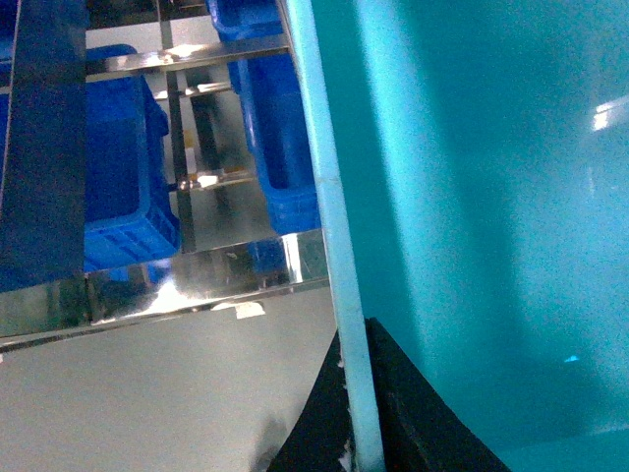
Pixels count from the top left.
Measure pixel x=493, y=296 to pixel x=347, y=353, straight line.
Options: 20.5 cm | 11.3 cm
11.3 cm
how far between pixel x=410, y=257 and pixel x=332, y=436
Options: 5.1 cm | 21.7 cm | 10.5 cm | 44.8 cm
10.5 cm
Estimate the real-world distance between pixel x=491, y=457 and pixel x=485, y=257.
Options: 20.4 cm | 11.4 cm
11.4 cm
Which would the camera see as farther away: pixel x=332, y=436 or pixel x=485, y=257?
Options: pixel x=485, y=257 | pixel x=332, y=436
pixel x=485, y=257
